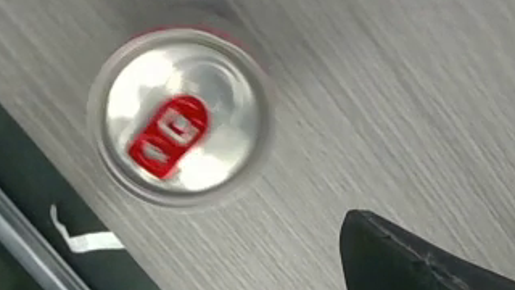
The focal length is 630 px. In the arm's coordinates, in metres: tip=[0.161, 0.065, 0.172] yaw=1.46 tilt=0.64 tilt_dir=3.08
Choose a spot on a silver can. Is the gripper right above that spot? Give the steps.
Silver can: pixel (181, 111)
Where the gripper would land: (164, 183)
Gap right in the picture ≈ 0.005 m
Gap up in the picture ≈ 0.021 m
Picture right, in the arm's axes = (cos(yaw), sin(yaw)) = (cos(1.46), sin(1.46)) = (0.111, 0.994)
Picture up, in the arm's axes = (-sin(yaw), cos(yaw)) = (-0.994, 0.111)
Move = gap right * picture right + gap up * picture up = 0.005 * (0.111, 0.994) + 0.021 * (-0.994, 0.111) = (-0.020, 0.007) m
Target = tip + move = (0.161, 0.065) + (-0.020, 0.007) = (0.141, 0.072) m
Distance to move = sqrt((-0.020)^2 + 0.007^2) = 0.021 m
Lined up (within 0.02 m)? 0.021 >= 0.02, so no
